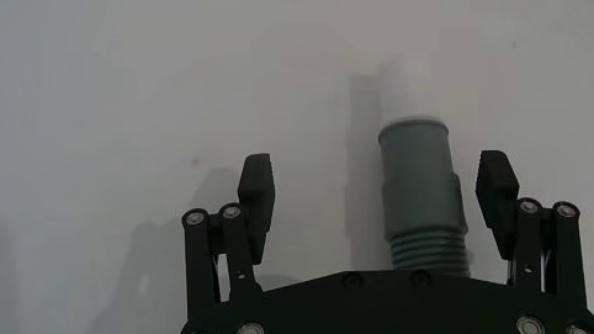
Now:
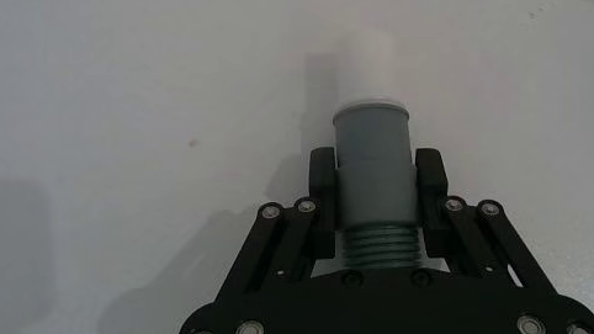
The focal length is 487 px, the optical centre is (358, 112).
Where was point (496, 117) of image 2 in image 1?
[483, 137]
